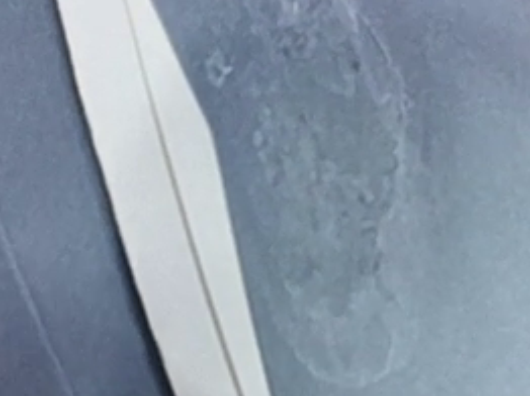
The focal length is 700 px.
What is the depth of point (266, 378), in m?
0.09
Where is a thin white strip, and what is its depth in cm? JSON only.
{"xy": [152, 140], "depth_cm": 8.3}
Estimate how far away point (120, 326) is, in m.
0.08
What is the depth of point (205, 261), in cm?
8.8
